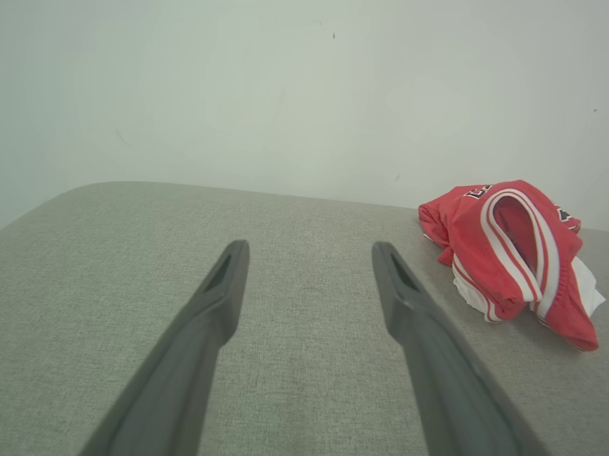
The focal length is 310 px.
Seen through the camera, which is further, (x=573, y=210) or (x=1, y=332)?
(x=573, y=210)

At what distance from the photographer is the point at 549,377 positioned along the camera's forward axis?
0.235 m

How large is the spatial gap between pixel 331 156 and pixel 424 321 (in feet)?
1.963

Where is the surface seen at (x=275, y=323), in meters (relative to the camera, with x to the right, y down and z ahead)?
(-0.024, 0.078, 0.245)

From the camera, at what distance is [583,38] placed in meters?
0.566

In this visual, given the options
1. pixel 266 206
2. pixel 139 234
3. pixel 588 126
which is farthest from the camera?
pixel 588 126

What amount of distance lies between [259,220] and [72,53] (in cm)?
50.4

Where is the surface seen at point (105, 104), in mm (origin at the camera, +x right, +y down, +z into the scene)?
(-385, -241, 581)

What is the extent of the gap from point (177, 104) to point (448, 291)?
1.870ft

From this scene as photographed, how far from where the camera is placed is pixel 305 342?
234 millimetres

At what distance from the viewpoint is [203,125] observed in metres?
0.608

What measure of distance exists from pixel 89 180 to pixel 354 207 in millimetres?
574

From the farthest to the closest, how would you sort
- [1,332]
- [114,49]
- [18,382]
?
[114,49] → [1,332] → [18,382]

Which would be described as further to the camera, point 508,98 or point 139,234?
point 508,98

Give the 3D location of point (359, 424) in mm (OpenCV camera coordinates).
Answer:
(36, 127, 190)

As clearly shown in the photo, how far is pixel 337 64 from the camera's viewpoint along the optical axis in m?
0.572

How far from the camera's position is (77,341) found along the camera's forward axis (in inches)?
8.36

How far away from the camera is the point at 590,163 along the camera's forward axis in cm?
67.7

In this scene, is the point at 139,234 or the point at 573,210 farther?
the point at 573,210

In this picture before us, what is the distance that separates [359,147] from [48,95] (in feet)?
2.031

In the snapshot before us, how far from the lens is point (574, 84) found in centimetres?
60.3

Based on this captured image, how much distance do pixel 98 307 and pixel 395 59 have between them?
0.606 meters

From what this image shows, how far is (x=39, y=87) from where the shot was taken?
1.840 feet
